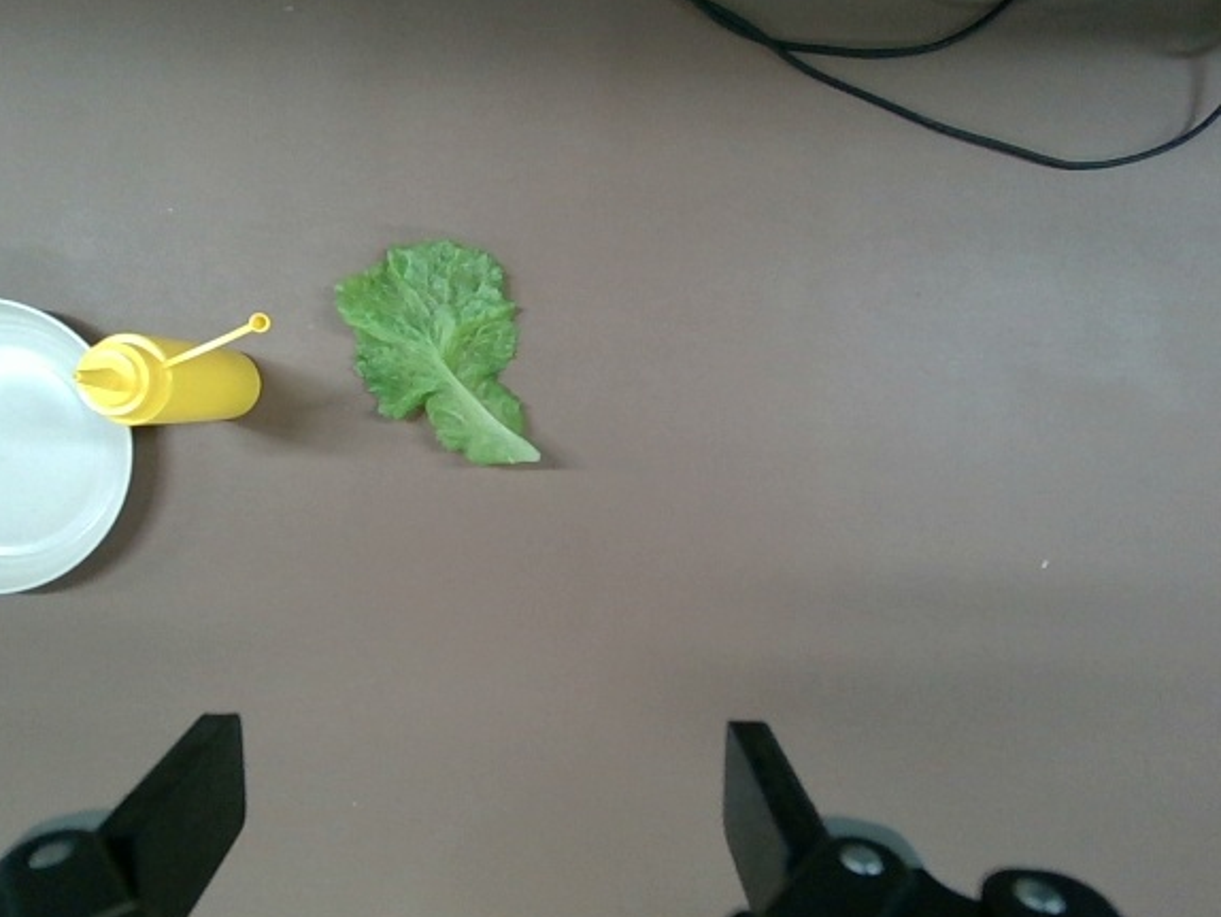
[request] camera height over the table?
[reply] 563 mm
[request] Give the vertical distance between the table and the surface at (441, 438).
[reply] 18 mm
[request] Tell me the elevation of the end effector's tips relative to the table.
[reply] 402 mm
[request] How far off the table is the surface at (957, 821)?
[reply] 0 mm
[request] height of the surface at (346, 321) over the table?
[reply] 17 mm
